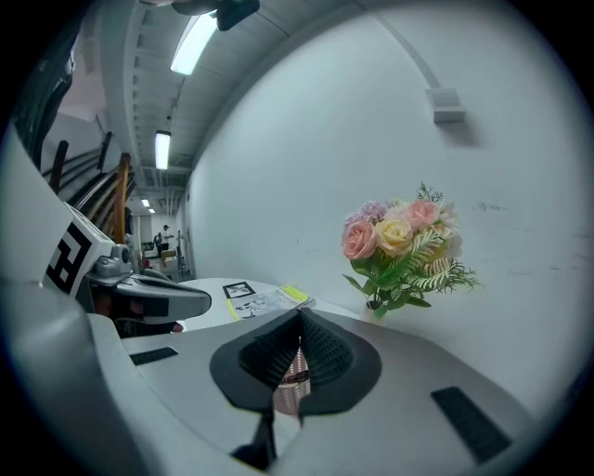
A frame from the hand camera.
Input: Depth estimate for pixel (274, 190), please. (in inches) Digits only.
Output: 25
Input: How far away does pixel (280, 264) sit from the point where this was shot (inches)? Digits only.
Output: 25
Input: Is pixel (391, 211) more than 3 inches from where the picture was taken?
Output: Yes
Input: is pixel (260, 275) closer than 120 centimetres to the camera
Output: Yes
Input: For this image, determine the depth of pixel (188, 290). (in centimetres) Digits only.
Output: 14
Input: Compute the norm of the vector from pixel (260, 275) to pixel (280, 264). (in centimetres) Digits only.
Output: 20
